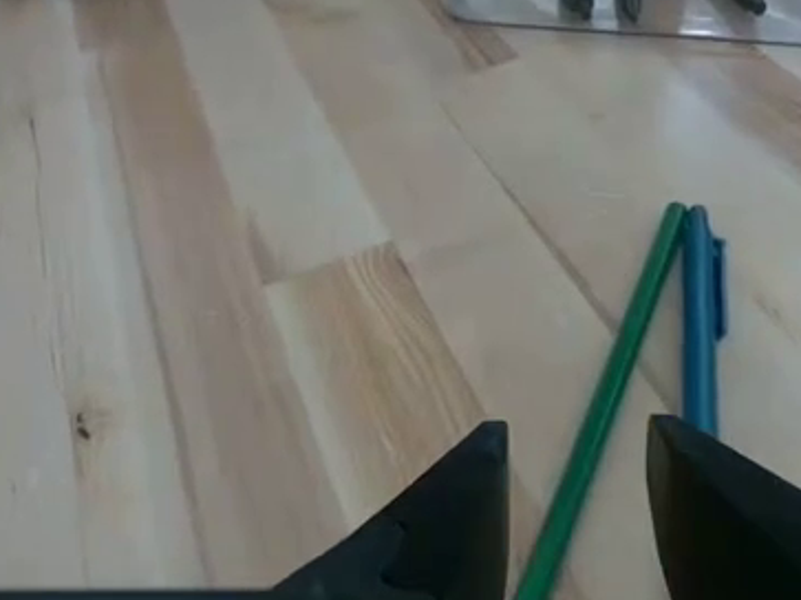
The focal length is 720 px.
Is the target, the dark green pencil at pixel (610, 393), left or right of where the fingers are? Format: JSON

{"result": "right"}

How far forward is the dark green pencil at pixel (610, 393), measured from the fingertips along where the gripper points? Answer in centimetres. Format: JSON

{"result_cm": 8.1}

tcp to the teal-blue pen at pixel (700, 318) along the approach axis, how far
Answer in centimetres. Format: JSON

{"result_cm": 9.8}

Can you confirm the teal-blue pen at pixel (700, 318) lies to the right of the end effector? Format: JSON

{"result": true}

